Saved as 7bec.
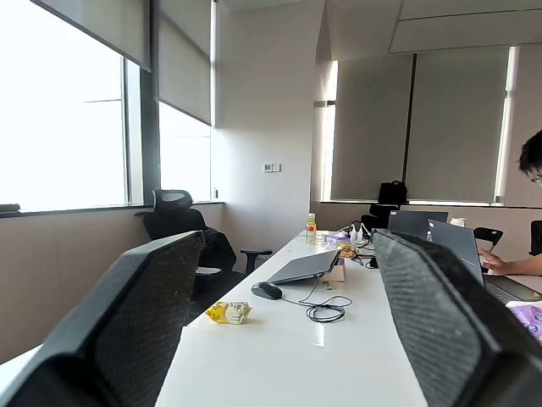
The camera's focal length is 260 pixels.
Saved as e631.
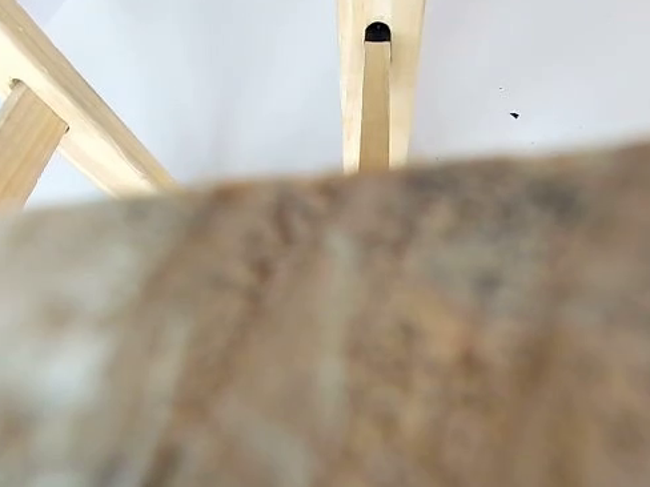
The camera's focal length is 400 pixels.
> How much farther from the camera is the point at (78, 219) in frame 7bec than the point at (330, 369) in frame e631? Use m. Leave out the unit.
1.2
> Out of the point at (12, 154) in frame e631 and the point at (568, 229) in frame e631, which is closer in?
point at (568, 229) in frame e631
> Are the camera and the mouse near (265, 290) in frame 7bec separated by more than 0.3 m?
Yes.
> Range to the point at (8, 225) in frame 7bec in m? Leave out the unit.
1.0
